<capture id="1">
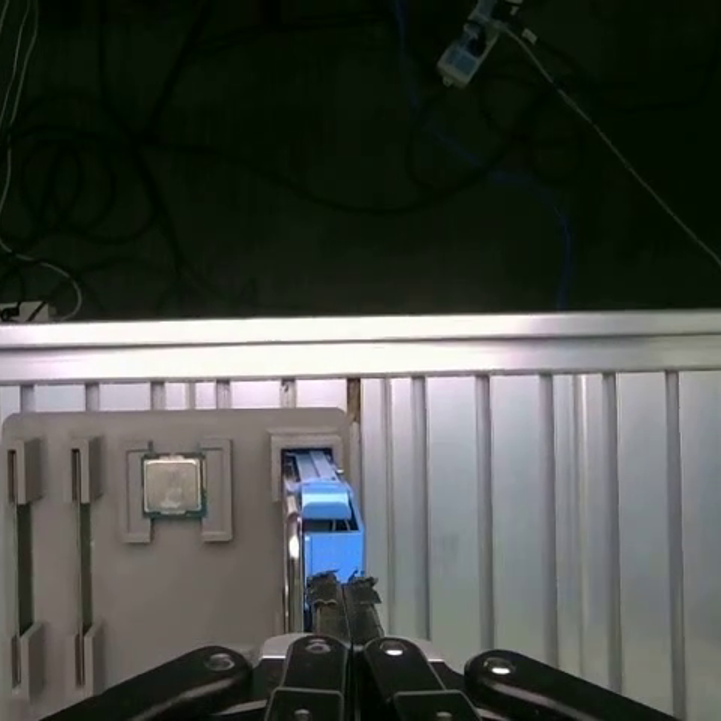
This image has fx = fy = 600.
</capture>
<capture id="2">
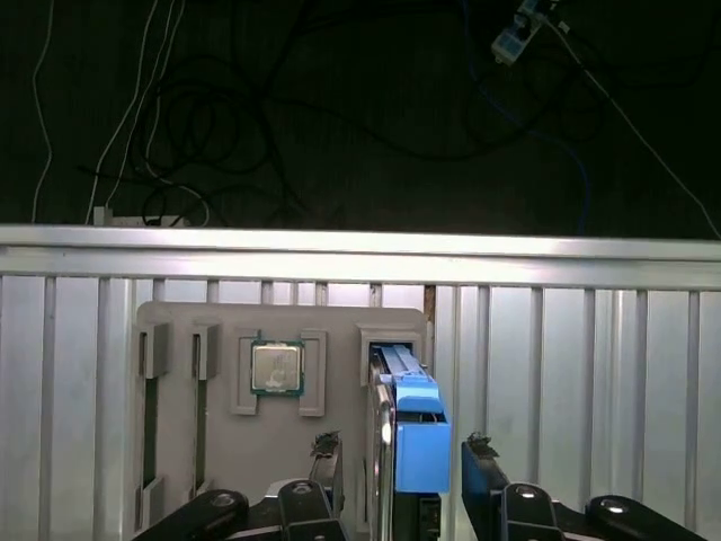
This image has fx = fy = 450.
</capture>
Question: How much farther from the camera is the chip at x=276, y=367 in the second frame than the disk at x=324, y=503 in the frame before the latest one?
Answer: 4.1 in.

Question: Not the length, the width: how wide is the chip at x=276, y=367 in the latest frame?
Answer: 1.4 in.

